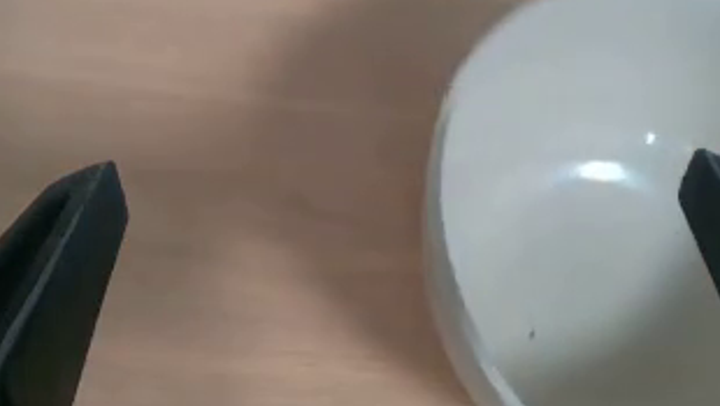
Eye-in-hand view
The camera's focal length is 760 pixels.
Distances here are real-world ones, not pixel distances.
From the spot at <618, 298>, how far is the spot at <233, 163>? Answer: 11.1 cm.
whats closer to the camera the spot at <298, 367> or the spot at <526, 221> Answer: The spot at <298, 367>.
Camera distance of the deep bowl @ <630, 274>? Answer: 21.4 cm.
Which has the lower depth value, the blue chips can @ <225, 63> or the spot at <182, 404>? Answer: I can't see the blue chips can here.
